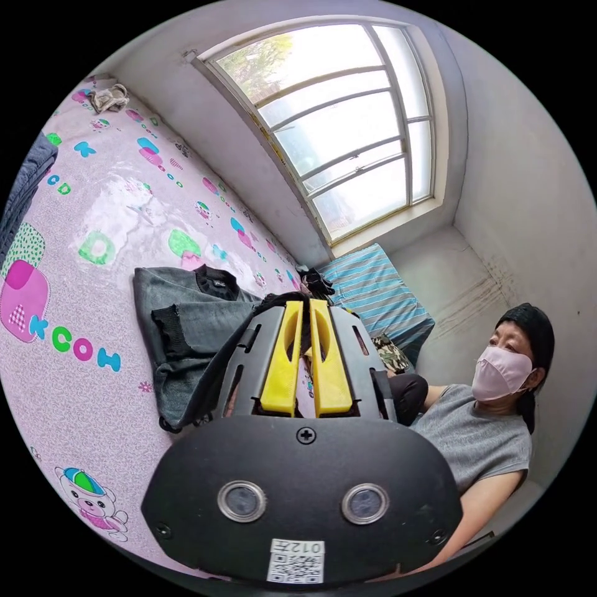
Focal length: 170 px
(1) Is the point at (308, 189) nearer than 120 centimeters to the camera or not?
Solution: no
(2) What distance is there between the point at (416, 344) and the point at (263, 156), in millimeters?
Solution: Approximately 2411 millimeters.
